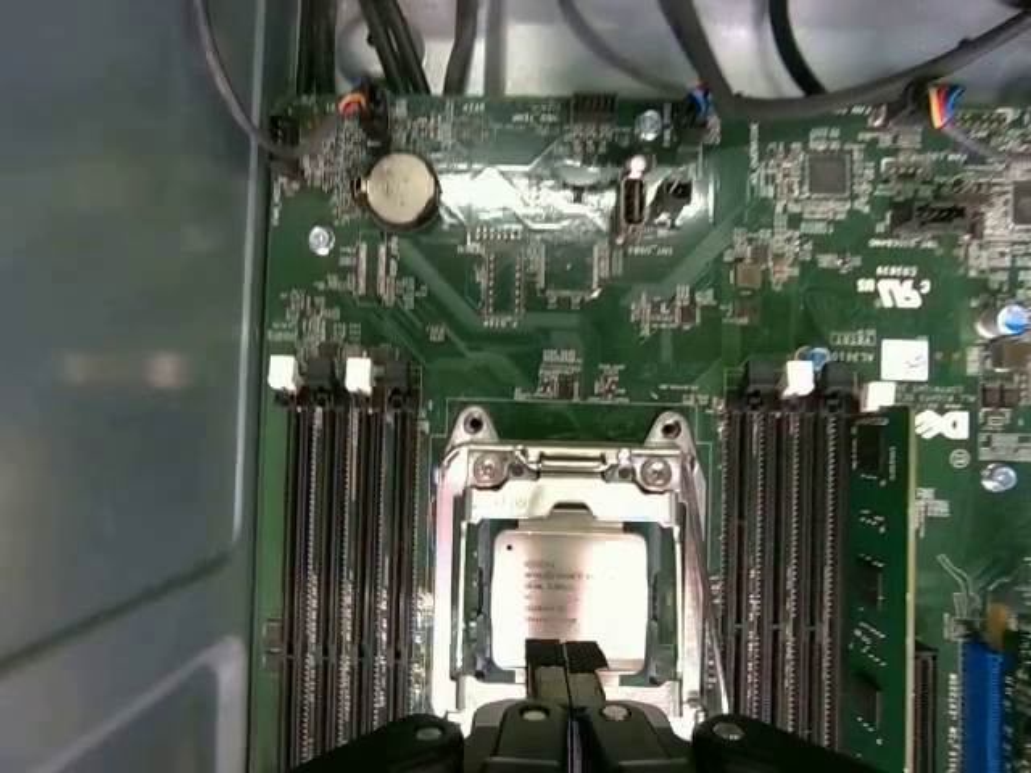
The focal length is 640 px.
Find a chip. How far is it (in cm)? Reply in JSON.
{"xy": [828, 169], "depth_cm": 18.3}
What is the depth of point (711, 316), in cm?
18.2
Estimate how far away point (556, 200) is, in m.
0.185
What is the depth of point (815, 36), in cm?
19.7
